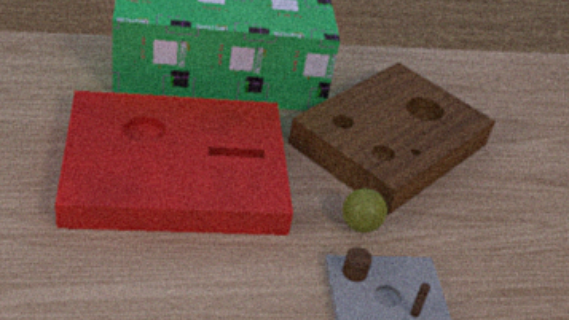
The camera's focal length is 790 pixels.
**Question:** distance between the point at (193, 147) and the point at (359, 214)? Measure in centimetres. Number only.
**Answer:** 16.3

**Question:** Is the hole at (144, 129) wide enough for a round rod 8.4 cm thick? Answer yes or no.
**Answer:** no

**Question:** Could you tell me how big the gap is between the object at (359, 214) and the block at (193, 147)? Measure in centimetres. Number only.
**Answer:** 4.7

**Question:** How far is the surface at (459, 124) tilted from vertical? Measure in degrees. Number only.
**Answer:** 90

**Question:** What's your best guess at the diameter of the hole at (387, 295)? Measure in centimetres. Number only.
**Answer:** 2.3

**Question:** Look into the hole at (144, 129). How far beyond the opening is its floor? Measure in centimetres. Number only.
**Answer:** 0.9

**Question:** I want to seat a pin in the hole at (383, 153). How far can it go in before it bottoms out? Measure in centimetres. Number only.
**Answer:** 0.8

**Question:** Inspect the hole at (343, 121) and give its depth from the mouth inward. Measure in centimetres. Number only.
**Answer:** 1.3

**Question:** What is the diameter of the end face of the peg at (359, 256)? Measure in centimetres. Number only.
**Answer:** 2.2

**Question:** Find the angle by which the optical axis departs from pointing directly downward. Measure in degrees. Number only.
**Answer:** 50

